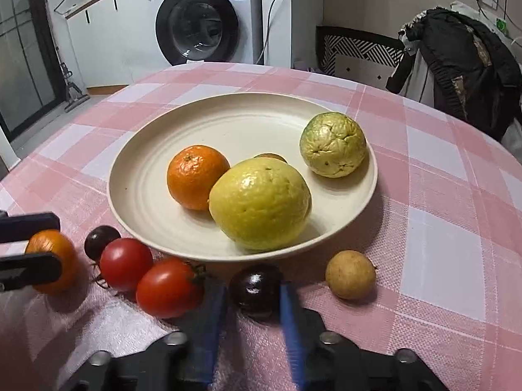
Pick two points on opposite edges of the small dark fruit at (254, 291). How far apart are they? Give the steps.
Real size ≈ 2.6 cm
Opposite edges: (252, 318), (257, 265)
Size in the image = √((257 − 252)² + (318 − 265)²) = 53 px
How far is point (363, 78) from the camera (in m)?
1.203
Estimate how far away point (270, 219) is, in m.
0.115
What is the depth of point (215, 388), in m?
0.103
